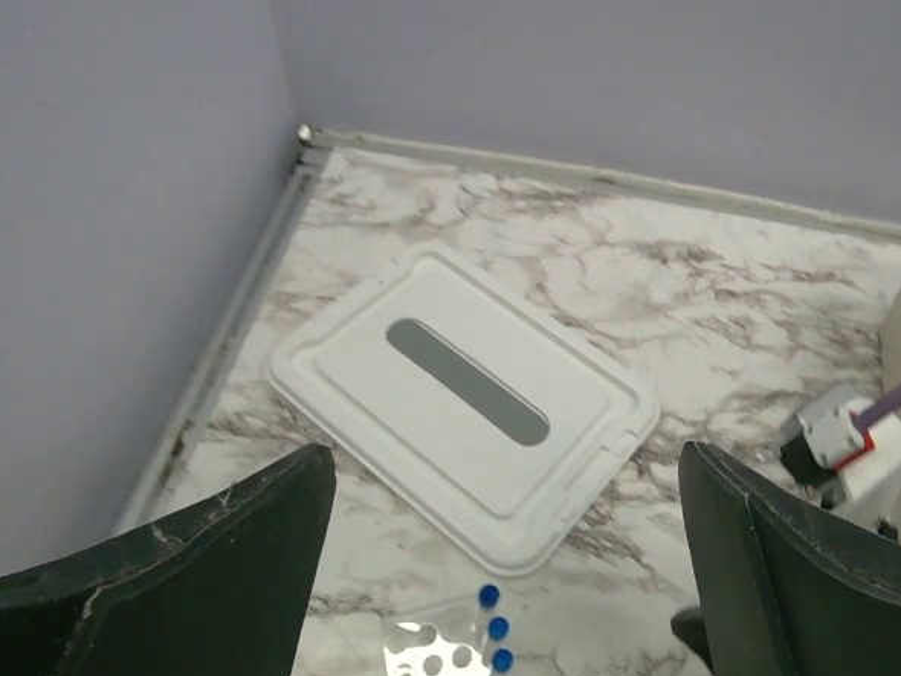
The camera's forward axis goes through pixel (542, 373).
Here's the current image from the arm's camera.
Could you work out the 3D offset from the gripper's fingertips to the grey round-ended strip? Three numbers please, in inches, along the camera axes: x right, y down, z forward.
(-4.2, -1.9, 16.9)
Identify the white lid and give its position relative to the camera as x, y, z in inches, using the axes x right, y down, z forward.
(-2.6, 0.6, 21.8)
